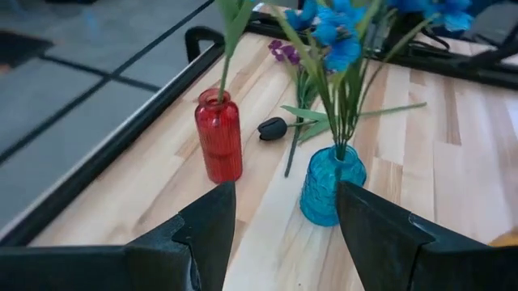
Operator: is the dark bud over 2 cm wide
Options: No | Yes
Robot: Yes
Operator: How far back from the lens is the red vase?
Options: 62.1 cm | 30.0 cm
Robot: 30.0 cm
